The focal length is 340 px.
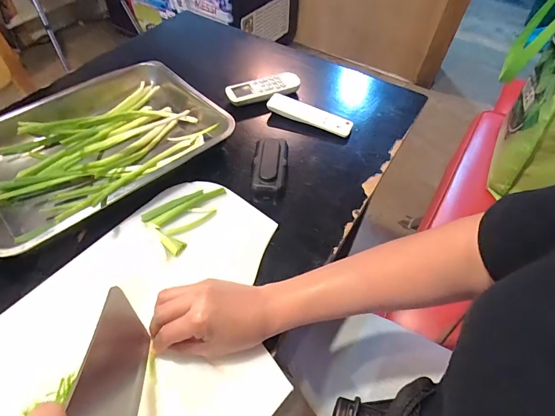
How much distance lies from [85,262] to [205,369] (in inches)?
7.68

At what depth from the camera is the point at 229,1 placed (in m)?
1.624

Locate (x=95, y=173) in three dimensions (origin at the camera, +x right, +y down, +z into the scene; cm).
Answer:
(-26.0, -4.9, 47.8)

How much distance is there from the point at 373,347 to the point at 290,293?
212 mm

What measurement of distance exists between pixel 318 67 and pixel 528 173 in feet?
1.506

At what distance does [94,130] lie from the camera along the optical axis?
1.728 ft

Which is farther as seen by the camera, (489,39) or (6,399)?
(489,39)

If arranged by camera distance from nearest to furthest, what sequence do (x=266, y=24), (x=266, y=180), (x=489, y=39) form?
1. (x=266, y=180)
2. (x=266, y=24)
3. (x=489, y=39)

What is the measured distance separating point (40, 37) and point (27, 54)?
141 mm

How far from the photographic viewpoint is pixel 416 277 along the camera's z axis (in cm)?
31.2

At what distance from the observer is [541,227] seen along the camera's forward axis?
24.9cm

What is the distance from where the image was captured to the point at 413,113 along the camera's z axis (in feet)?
1.915

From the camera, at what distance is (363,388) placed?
444mm

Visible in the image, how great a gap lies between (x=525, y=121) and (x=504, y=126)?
10.7cm

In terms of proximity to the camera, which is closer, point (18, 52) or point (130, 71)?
point (130, 71)

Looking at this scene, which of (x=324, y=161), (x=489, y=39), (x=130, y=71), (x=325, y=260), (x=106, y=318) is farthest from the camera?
(x=489, y=39)

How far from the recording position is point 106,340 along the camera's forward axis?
30.3cm

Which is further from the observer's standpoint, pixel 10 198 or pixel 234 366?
pixel 10 198

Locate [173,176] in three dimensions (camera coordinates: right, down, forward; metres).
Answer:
(-0.144, -0.044, 0.466)

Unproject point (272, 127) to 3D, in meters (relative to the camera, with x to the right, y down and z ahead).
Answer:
(-0.009, -0.136, 0.569)

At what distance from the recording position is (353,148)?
0.544 m

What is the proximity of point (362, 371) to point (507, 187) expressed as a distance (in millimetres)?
505

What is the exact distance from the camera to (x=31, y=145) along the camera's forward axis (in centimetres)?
52.0
